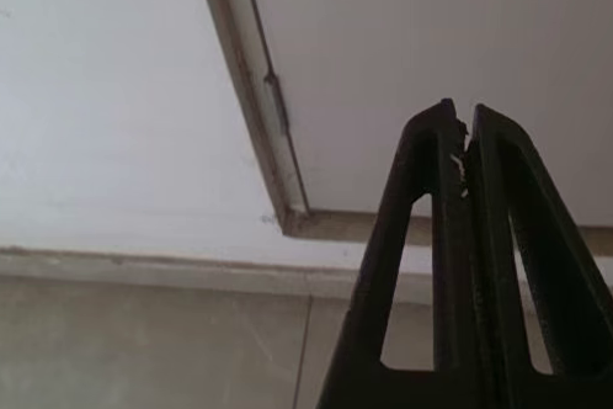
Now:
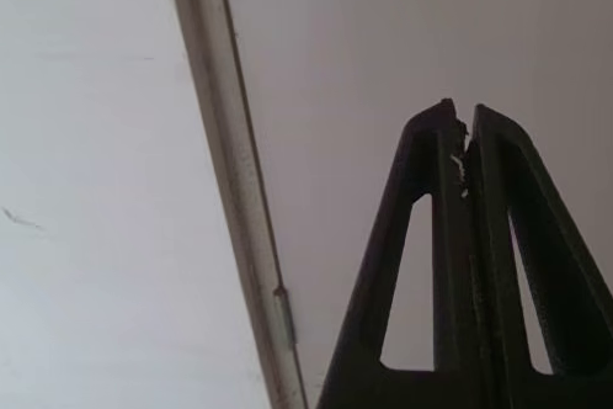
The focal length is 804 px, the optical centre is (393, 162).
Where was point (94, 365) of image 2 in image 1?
[85, 151]
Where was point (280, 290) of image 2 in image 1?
[270, 76]
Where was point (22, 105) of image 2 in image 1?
out of view
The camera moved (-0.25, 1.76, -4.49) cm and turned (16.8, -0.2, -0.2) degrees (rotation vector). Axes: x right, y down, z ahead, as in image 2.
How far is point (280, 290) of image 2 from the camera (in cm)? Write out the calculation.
Same point in image 1: (270, 76)
Lens distortion: small
With the camera's turn undone = (270, 76) rotated by (-16.8, 0.2, 0.2) degrees = (271, 313)
Shift in y = 313 - 290 = 23 px
Pixels from centre = 313 - 162 = 151 px
Depth = (focal length * move down - pixels from centre * move ahead) / shift = (804 * 1.76 - 151 * (-4.49)) / 23 = (1415.04 - (-677.99)) / 23 = 2093.03 / 23 = 91.0 cm
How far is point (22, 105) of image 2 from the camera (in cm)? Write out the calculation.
Same point in image 1: out of view, so can't triangulate
Depth by eye ~ 70.9 cm
